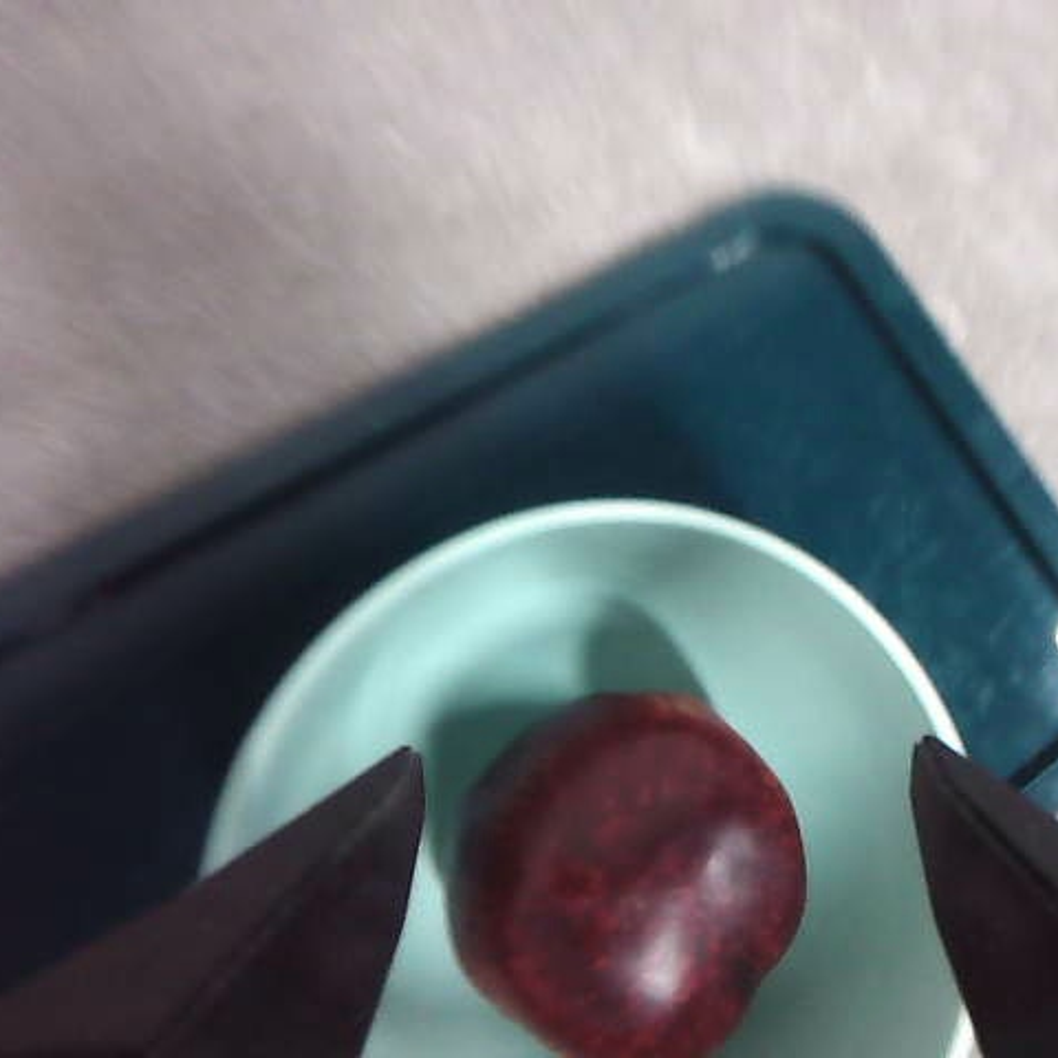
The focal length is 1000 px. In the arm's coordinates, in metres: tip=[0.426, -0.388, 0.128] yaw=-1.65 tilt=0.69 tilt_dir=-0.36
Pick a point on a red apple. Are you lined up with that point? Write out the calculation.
Red apple: at (627, 887)
Going straight down, the gripper lands at: (625, 786)
Error right in the picture: about 0.000 m
Error up in the picture: about -0.015 m
Picture right, in the arm's axes = (cos(yaw), sin(yaw)) = (cos(-1.65), sin(-1.65)) = (-0.079, -0.997)
Picture up, in the arm's axes = (-sin(yaw), cos(yaw)) = (0.997, -0.079)
Move = error right * picture right + error up * picture up = 0.000 * (-0.079, -0.997) + (-0.015) * (0.997, -0.079) = (-0.015, 0.001) m
New position = tip + move = (0.426, -0.388) + (-0.015, 0.001) = (0.411, -0.387) m
Length of the move = sqrt((-0.015)^2 + 0.001^2) = 0.015 m
Lined up (within 0.02 m)? 0.015 < 0.02, so yes
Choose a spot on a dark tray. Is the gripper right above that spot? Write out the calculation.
Dark tray: at (754, 373)
Going straight down, the gripper lands at: (625, 786)
Error right in the picture: about 0.039 m
Error up in the picture: about 0.098 m
Picture right, in the arm's axes = (cos(yaw), sin(yaw)) = (cos(-1.65), sin(-1.65)) = (-0.079, -0.997)
Picture up, in the arm's axes = (-sin(yaw), cos(yaw)) = (0.997, -0.079)
Move = error right * picture right + error up * picture up = 0.039 * (-0.079, -0.997) + 0.098 * (0.997, -0.079) = (0.095, -0.047) m
New position = tip + move = (0.426, -0.388) + (0.095, -0.047) = (0.521, -0.435) m
Length of the move = sqrt(0.095^2 + (-0.047)^2) = 0.106 m
Lined up (within 0.02 m)? 0.106 >= 0.02, so no
